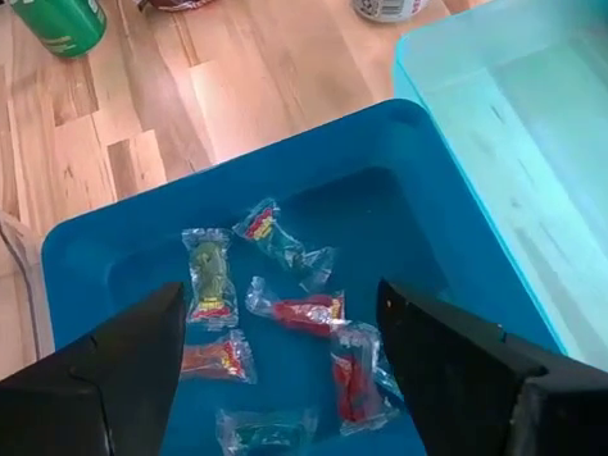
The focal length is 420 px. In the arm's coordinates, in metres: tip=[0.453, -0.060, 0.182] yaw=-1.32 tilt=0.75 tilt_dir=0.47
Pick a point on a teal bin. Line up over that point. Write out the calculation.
Teal bin: pixel (523, 72)
Spot straight below the gripper: (317, 350)
Gap right in the image ≈ 0.167 m
Gap up in the image ≈ 0.202 m
Image right, in the arm's axes = (cos(yaw), sin(yaw)) = (cos(-1.32), sin(-1.32)) = (0.248, -0.969)
Image up, in the arm's axes = (-sin(yaw), cos(yaw)) = (0.969, 0.248)
Move = gap right · image right + gap up · image up = 0.167 · (0.248, -0.969) + 0.202 · (0.969, 0.248) = (0.237, -0.112) m
Target = tip + move = (0.453, -0.060) + (0.237, -0.112) = (0.690, -0.172) m
Length of the move = √(0.237² + (-0.112)²) = 0.262 m
Lined up before the move (within 0.02 m)? 0.262 ≥ 0.02, so no
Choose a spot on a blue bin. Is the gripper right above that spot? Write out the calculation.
Blue bin: pixel (361, 178)
Spot straight below the gripper: (317, 350)
Gap right in the image ≈ 0.039 m
Gap up in the image ≈ 0.122 m
Image right, in the arm's axes = (cos(yaw), sin(yaw)) = (cos(-1.32), sin(-1.32)) = (0.248, -0.969)
Image up, in the arm's axes = (-sin(yaw), cos(yaw)) = (0.969, 0.248)
Move = gap right · image right + gap up · image up = 0.039 · (0.248, -0.969) + 0.122 · (0.969, 0.248) = (0.128, -0.008) m
Target = tip + move = (0.453, -0.060) + (0.128, -0.008) = (0.581, -0.068) m
Length of the move = √(0.128² + (-0.008)²) = 0.128 m
Lined up (within 0.02 m)? 0.128 ≥ 0.02, so no
